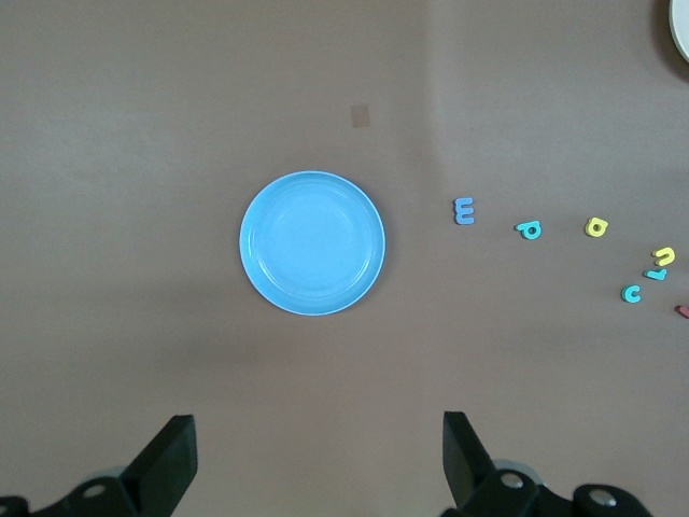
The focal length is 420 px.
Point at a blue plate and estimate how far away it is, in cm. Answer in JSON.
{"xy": [312, 236], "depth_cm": 58.7}
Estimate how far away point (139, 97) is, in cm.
56.5
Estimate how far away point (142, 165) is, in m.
0.578
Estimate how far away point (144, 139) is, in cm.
57.3
